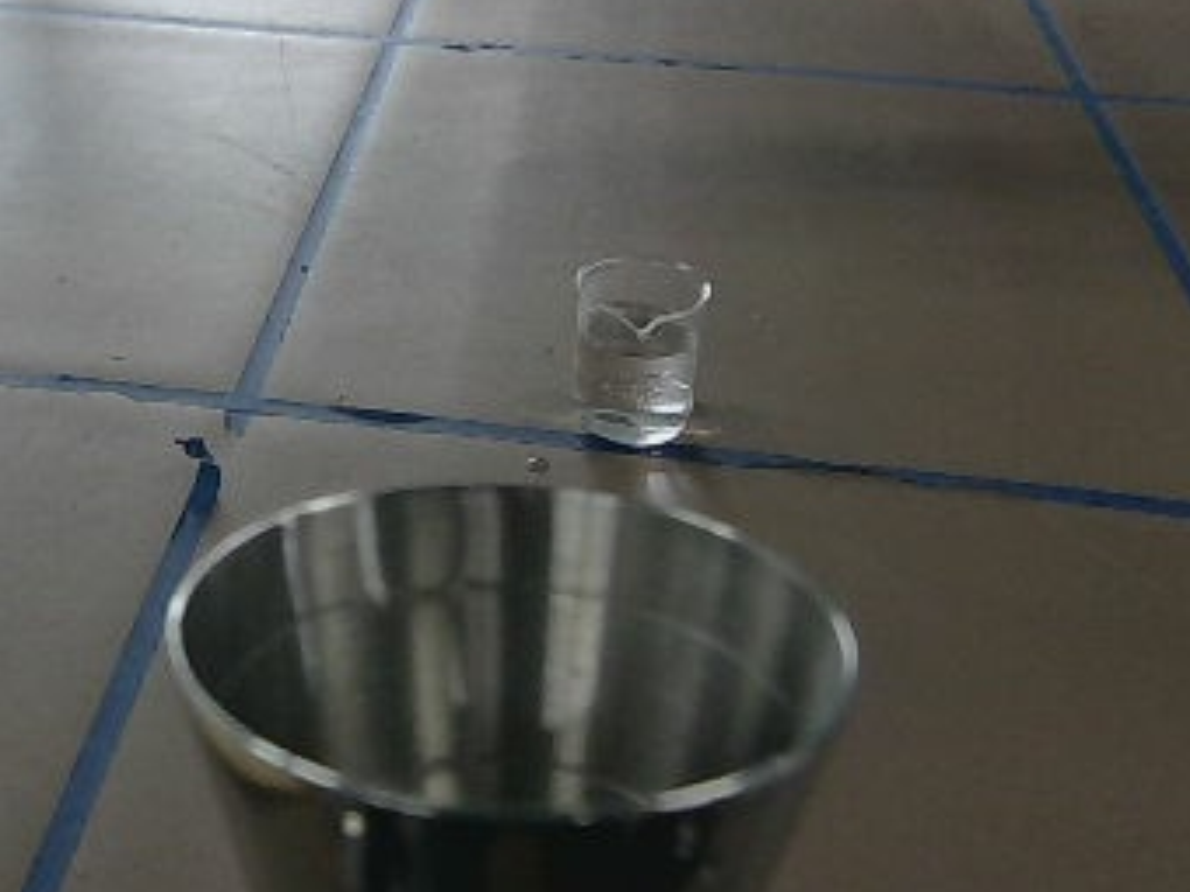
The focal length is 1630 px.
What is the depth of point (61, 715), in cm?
49.0
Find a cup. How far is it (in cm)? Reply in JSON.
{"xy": [631, 383], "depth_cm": 61.6}
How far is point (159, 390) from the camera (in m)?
0.65
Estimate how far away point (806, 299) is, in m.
0.72
